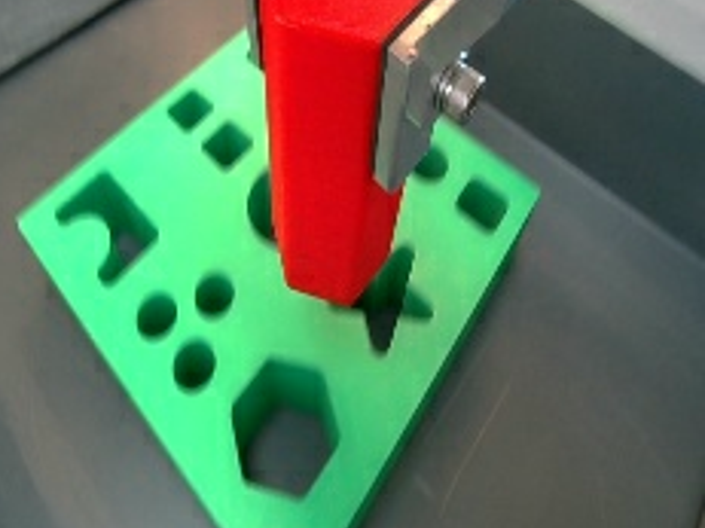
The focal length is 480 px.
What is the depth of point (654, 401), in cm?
28.4
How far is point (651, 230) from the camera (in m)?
0.344
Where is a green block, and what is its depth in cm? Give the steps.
Location: (160, 242)
Edges: (60, 186), (426, 395)
Apparent span = sqrt((426 - 60)^2 + (395 - 186)^2) = 421 px
True span: about 23.9 cm
Depth = focal length * true span / apparent span = 480 * 23.9 / 421 = 27.2 cm
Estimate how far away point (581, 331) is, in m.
0.306
